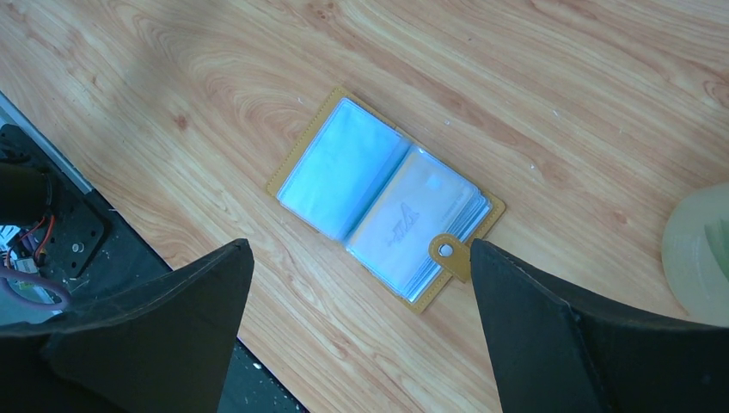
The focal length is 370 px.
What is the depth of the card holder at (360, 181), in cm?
27.4
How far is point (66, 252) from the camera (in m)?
0.38
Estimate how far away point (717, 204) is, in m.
0.19
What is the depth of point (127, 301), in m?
0.09
